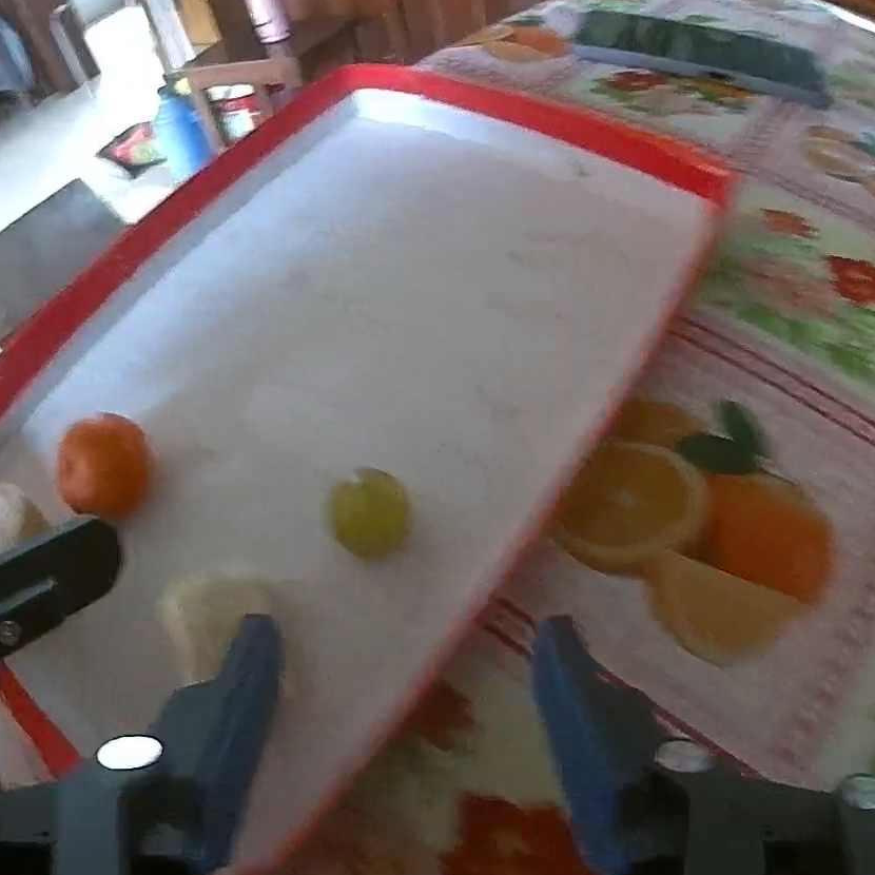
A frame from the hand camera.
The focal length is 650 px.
Vertical direction only, in the image: which way is the small green fruit near 365,505 from the tray near 424,276, up or down?
=> down
Does the small green fruit near 365,505 stay within the width that fits between gripper fingers opened to 1 centimeter? (Y/N)
=> N
